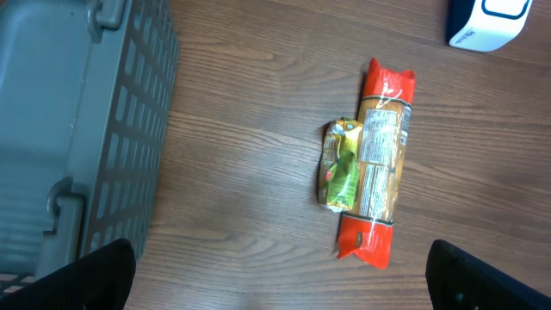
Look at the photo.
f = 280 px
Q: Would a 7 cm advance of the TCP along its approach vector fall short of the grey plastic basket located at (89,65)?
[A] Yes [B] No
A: A
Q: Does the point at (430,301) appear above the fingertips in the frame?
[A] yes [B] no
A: B
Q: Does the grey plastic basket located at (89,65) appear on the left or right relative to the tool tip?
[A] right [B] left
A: B
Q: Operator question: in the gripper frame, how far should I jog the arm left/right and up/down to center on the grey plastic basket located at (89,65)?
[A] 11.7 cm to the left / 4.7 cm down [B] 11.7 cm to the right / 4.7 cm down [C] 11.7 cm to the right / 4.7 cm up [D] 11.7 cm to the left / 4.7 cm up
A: D
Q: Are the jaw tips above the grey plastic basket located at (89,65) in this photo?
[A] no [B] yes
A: A
